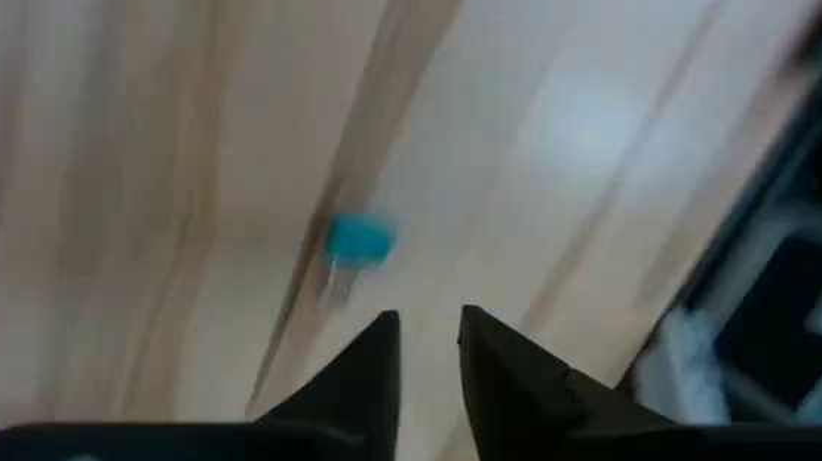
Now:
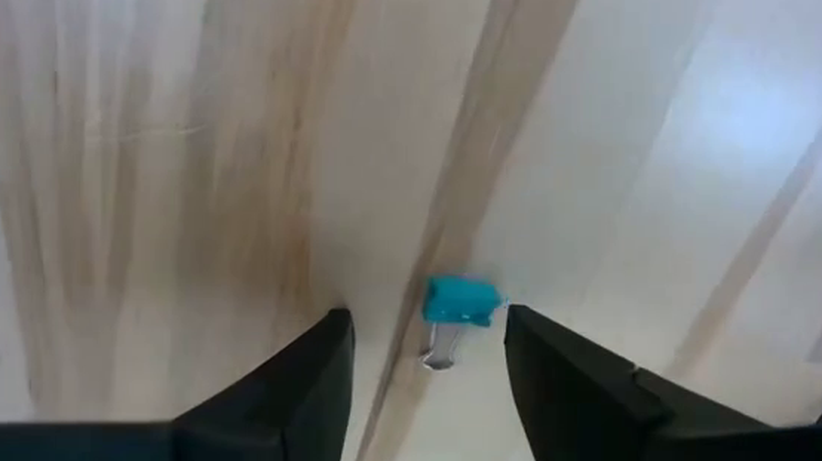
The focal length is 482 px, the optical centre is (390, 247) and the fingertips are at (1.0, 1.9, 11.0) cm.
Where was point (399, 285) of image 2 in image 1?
[304, 222]
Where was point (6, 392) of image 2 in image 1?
out of view
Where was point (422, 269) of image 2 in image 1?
[325, 209]
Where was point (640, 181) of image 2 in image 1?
[507, 162]
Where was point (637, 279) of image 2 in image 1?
[503, 238]
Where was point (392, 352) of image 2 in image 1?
[293, 284]
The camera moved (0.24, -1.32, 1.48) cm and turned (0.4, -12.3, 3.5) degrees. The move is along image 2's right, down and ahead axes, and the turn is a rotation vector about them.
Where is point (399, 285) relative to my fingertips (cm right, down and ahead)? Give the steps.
In image 1: (304, 222)
Lens distortion: small
Corrected for the turn = (304, 222) rotated by (-0.4, 12.3, -3.5) degrees = (407, 228)
Disparity in y = 228 - 285 = -57 px
Pixels from centre = 228 - 247 = -19 px
Depth = (focal length * move down - pixels from centre * move ahead) / disparity = (482 * (-1.32) - (-19) * 1.48) / (-57) = (-636.24 - (-28.12)) / (-57) = -608.12 / (-57) = 10.7 cm
Right of the camera = (x - centre x) * depth / focal length = (399 - 390) * 10.7 / 482 = 0.2 cm
Down from the camera = (y - centre y) * depth / focal length = (285 - 247) * 10.7 / 482 = 0.8 cm
From the fingertips = (right, down, depth) - fingertips = (0.2, 0.8, 10.7) - (1.0, 1.9, 11.0) = (-0.8, -1.1, -0.3) cm
Between the fingers? maybe
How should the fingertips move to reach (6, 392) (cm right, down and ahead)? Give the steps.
In image 1: out of view, so can't triangulate
Depth by eye ~ 10.0 cm
Right of the camera = (x - centre x) * depth / focal length = (6 - 390) * 10.0 / 482 = -8.0 cm
Down from the camera = (y - centre y) * depth / focal length = (392 - 247) * 10.0 / 482 = 3.0 cm
From the fingertips = (right, down, depth) - fingertips = (-8.0, 3.0, 10.0) - (1.0, 1.9, 11.0) = (-9.0, 1.1, -1.0) cm
Between the fingers? no
